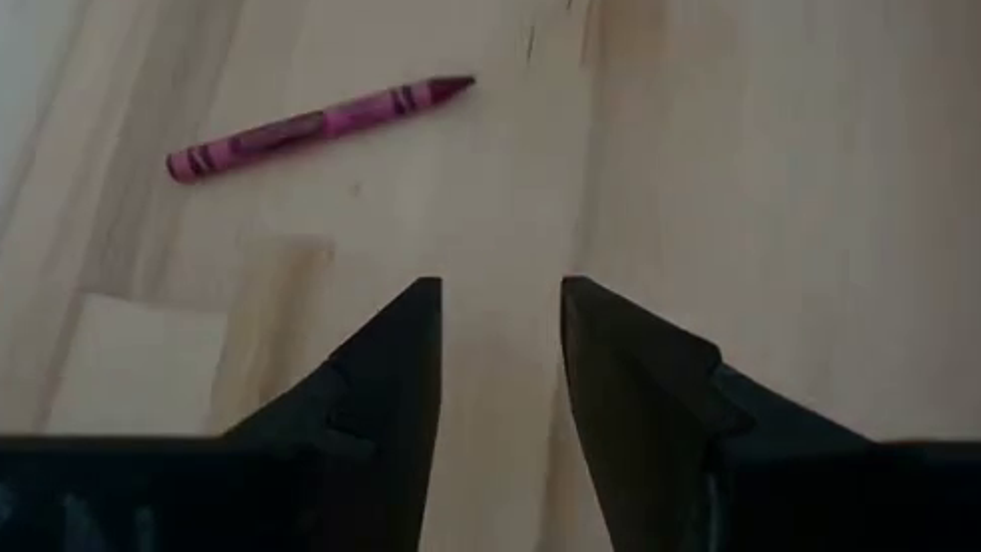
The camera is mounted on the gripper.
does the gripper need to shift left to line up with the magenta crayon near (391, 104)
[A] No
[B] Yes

B

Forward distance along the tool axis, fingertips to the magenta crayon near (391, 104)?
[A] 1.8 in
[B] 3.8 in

B

